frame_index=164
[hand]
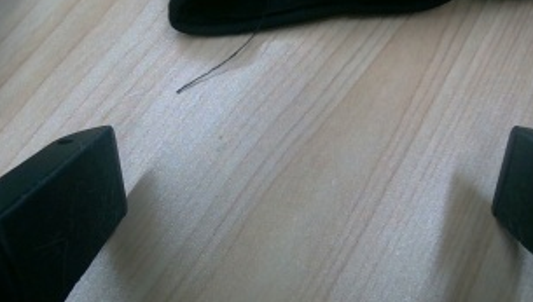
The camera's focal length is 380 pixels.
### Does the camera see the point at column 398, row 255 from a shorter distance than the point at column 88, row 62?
Yes.

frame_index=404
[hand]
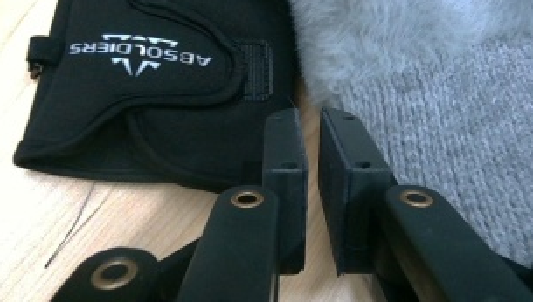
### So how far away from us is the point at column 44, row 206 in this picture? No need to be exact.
0.13m.

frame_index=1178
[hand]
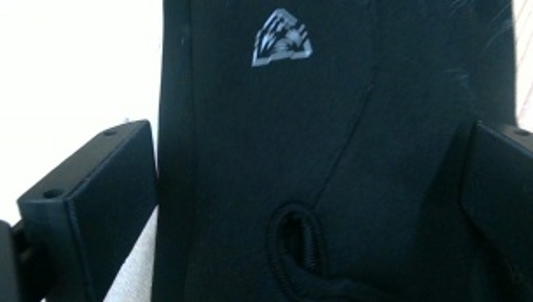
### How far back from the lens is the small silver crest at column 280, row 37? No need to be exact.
0.11m.

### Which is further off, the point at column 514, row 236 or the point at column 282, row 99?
The point at column 282, row 99.

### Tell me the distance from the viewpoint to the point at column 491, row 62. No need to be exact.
0.11m.

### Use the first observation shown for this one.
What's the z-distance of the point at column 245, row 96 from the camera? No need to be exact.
0.11m.

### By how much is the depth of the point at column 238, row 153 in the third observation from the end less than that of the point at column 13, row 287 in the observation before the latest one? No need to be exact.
0.02m.

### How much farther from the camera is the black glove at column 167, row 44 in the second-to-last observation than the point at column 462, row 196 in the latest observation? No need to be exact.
0.04m.

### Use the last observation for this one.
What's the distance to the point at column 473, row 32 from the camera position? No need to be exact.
0.11m.

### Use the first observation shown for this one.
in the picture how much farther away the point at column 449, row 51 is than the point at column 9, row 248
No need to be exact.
0.06m.

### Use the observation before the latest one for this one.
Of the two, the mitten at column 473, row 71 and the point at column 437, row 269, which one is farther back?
The mitten at column 473, row 71.

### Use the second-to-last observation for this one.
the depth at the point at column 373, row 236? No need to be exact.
0.08m.

